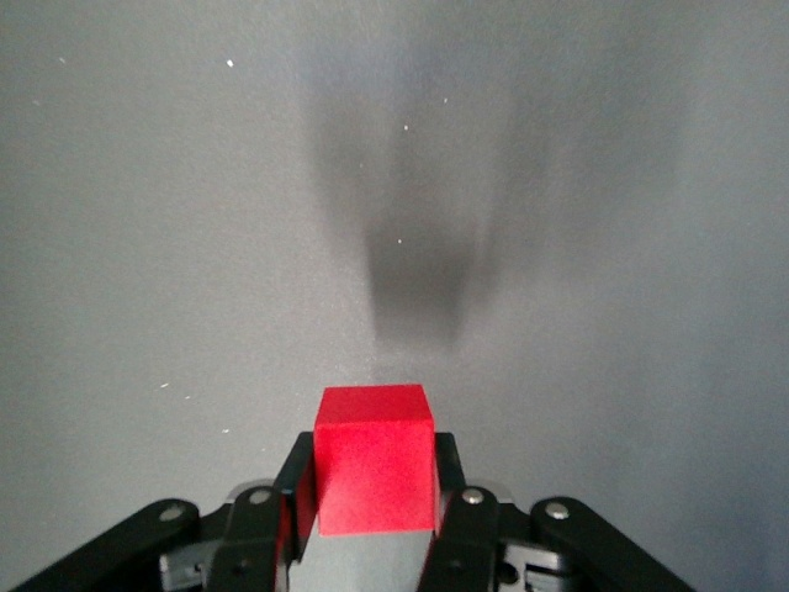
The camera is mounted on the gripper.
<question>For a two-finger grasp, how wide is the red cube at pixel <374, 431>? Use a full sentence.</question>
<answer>The physical width of the red cube at pixel <374, 431> comes out to 3.4 cm.</answer>
